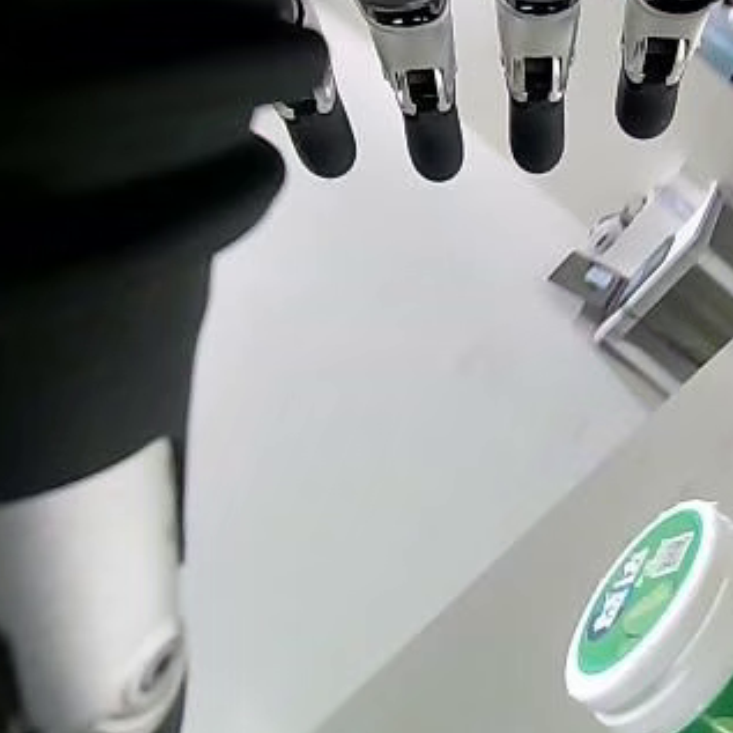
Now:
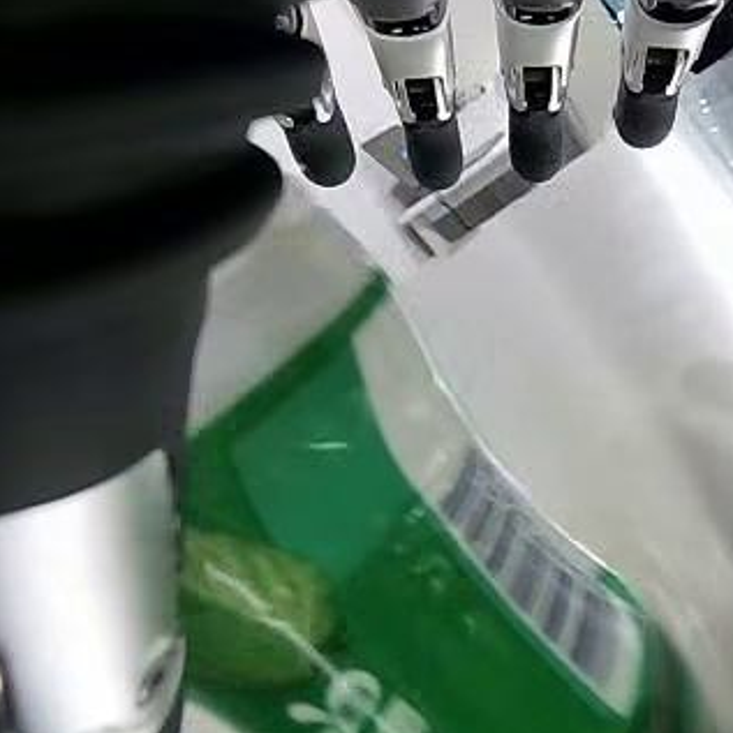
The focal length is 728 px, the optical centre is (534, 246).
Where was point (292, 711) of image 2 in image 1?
out of view
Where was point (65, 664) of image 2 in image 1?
on the gripper
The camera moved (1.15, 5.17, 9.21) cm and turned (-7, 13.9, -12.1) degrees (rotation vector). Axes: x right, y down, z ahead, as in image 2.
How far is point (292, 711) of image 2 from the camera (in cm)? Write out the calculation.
Same point in image 1: out of view, so can't triangulate
Depth by eye ≈ 8.0 cm
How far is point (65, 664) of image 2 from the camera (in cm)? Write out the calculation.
Same point in image 1: it moves with the camera, so can't triangulate
Depth by eye ≈ 5.3 cm
